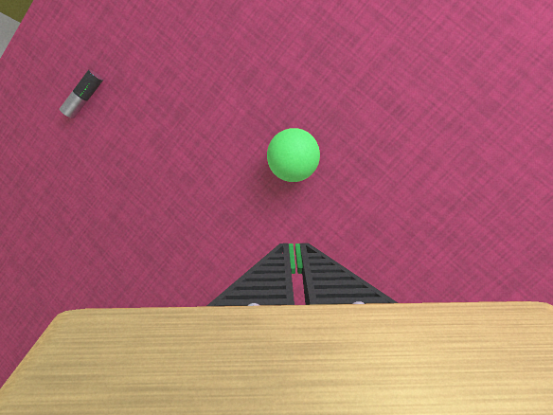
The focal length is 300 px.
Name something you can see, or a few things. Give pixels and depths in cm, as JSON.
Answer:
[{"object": "ball", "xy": [293, 154], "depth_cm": 22.3}, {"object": "battery", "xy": [80, 94], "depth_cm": 29.3}]

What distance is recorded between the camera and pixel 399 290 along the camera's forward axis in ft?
0.828

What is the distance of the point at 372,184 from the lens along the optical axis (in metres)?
0.253

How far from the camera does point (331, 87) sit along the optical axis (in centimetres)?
25.6

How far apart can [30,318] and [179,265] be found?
0.198 metres

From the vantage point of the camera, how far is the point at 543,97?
0.736 ft

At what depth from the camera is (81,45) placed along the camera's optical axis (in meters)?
0.304

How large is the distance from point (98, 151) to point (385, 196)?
28.3 cm

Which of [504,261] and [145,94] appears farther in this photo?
[145,94]

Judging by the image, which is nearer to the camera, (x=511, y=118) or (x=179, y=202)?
(x=511, y=118)

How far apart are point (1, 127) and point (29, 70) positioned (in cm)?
7.1

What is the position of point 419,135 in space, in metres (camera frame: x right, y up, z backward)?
(0.115, 0.058, -0.243)

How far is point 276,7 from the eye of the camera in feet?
0.860

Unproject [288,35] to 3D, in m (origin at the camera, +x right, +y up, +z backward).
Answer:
(0.010, 0.148, -0.261)

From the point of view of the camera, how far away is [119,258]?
1.010 feet

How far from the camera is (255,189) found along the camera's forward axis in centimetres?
27.4

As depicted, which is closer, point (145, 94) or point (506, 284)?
point (506, 284)

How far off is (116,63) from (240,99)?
134 millimetres
